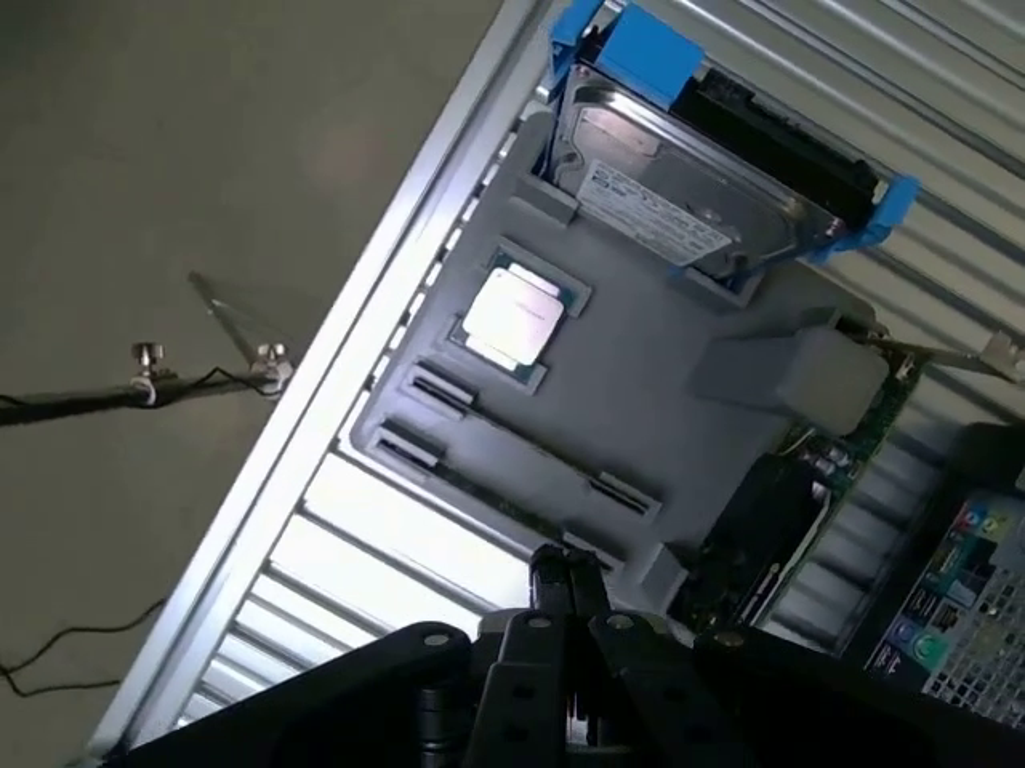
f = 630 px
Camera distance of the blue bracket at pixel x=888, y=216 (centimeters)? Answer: 17.6cm or so.
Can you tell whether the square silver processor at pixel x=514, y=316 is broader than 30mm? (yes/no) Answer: yes
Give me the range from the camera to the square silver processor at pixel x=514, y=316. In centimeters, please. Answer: Close to 31.9cm.
